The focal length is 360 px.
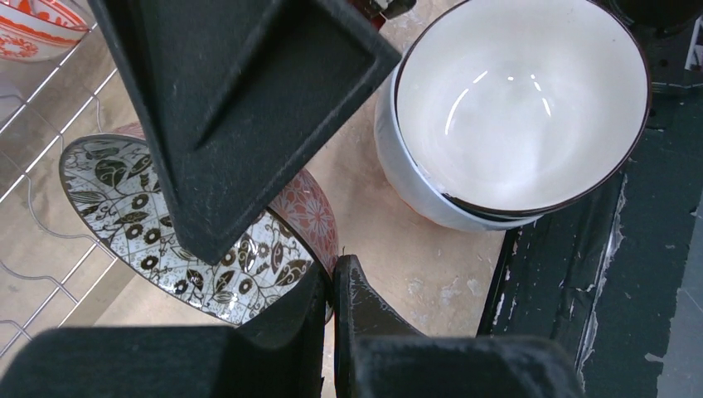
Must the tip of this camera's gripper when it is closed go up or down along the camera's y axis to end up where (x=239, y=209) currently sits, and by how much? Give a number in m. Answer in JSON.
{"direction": "up", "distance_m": 0.023}

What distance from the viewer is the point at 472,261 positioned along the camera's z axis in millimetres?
267

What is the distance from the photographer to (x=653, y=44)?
0.871 feet

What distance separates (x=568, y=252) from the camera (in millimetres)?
257

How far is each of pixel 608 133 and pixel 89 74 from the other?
0.403 meters

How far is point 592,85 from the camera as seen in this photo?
177 mm

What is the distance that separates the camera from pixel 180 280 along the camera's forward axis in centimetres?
16.4

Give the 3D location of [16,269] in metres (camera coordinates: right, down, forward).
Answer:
(-0.289, 0.057, 0.300)

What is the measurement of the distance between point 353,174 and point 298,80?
20.8 centimetres

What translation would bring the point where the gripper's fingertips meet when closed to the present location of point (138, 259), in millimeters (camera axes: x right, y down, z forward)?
(-91, 1, 11)

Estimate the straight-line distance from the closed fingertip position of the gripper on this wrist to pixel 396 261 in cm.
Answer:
13.1

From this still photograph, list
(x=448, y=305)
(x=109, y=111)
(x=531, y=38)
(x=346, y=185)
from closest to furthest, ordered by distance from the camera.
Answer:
(x=531, y=38), (x=448, y=305), (x=346, y=185), (x=109, y=111)

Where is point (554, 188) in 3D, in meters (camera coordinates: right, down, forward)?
(0.097, -0.007, 0.173)

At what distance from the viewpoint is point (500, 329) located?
0.256 metres

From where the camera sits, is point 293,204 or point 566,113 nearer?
point 293,204

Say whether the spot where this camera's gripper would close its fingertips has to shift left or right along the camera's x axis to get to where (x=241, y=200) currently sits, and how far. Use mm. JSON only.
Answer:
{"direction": "left", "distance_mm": 22}

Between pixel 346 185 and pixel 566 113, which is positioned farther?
pixel 346 185

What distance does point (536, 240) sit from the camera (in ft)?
0.856

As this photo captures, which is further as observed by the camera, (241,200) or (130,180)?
(130,180)

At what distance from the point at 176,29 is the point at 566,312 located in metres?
0.281

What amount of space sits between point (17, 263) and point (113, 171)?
256mm

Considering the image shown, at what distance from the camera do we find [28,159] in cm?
31.4

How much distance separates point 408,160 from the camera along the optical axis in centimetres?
17.0

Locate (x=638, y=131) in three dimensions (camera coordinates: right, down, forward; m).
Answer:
(0.120, -0.030, 0.150)

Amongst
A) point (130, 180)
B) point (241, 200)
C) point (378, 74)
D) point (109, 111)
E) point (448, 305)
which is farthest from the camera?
point (109, 111)

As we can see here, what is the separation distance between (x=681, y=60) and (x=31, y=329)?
55.1 centimetres

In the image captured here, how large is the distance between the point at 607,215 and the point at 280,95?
10.57 inches
